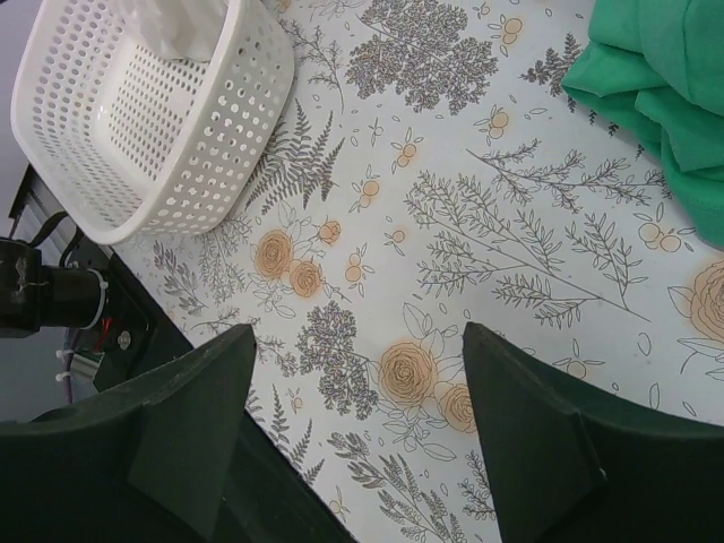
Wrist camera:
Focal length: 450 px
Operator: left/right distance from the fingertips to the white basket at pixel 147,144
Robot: left by 23.1 cm
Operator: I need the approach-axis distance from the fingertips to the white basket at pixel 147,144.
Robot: 33.1 cm
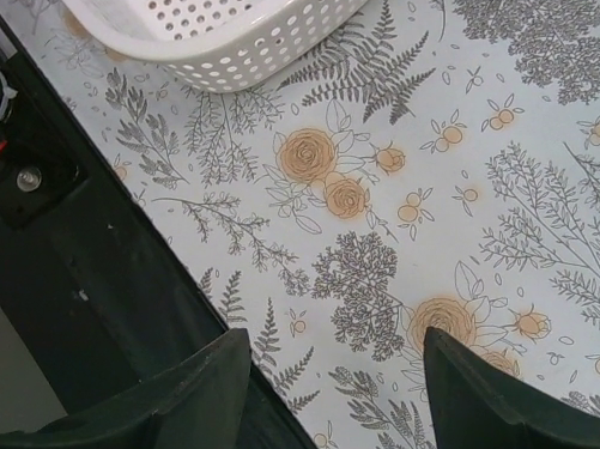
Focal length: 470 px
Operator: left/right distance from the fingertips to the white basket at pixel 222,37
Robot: left by 6.1 cm
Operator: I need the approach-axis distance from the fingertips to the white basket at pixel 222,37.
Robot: 17.2 cm
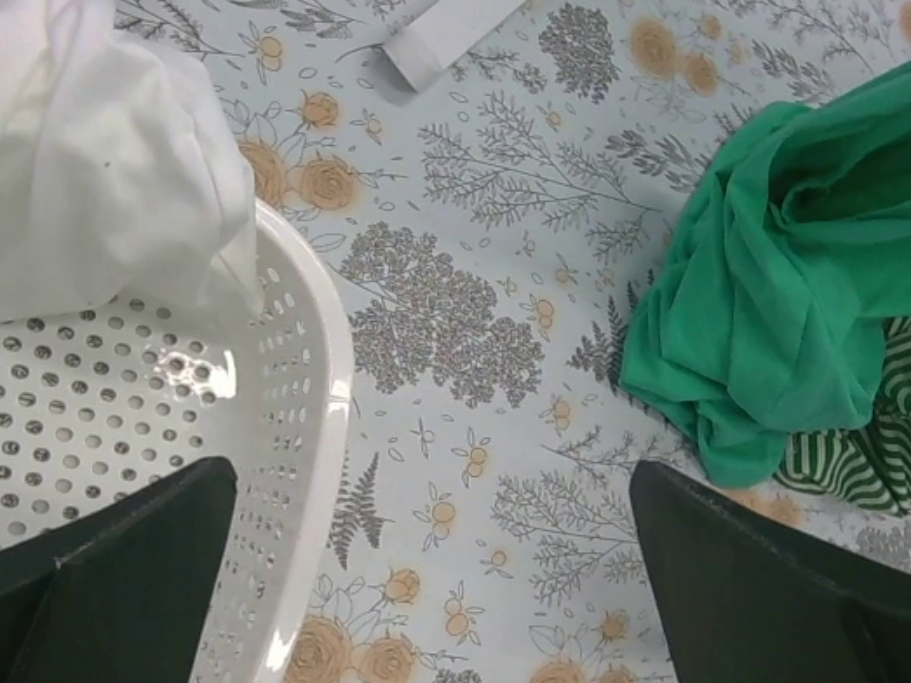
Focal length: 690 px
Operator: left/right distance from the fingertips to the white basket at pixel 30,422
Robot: left by 17.4 cm
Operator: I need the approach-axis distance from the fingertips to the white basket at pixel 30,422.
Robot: 9.4 cm
